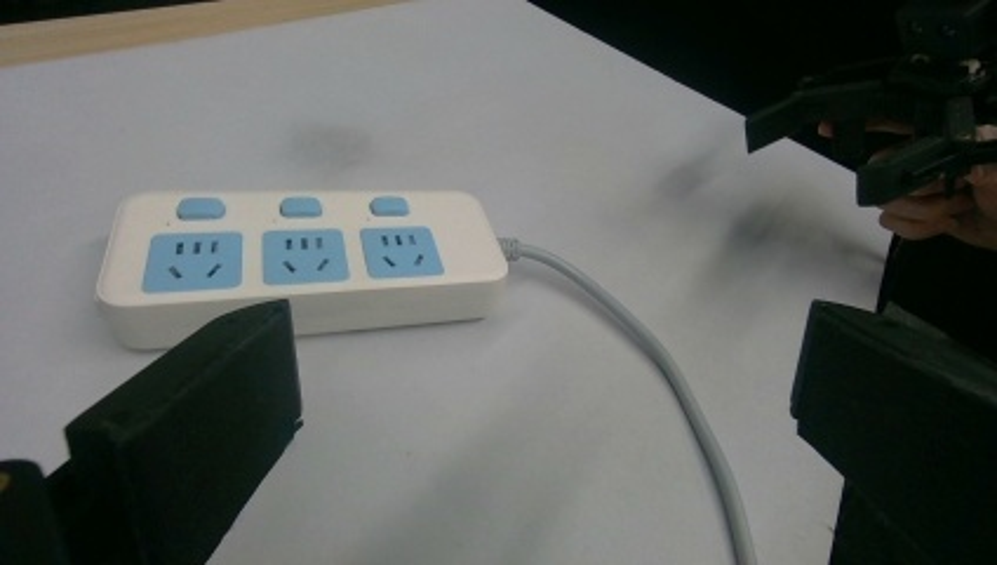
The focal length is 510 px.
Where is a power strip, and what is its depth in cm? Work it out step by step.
Position in the image: (379, 260)
Edge pixels: (101, 271), (506, 263)
Apparent span = √((506 − 101)² + (271 − 263)²) = 405 px
Physical span ≈ 16.6 cm
Distance from the camera = focal length × physical span / apparent span = 510 × 16.6 / 405 = 20.9 cm
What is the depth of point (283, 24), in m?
0.419
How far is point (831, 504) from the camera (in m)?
0.240
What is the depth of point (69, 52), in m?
0.328
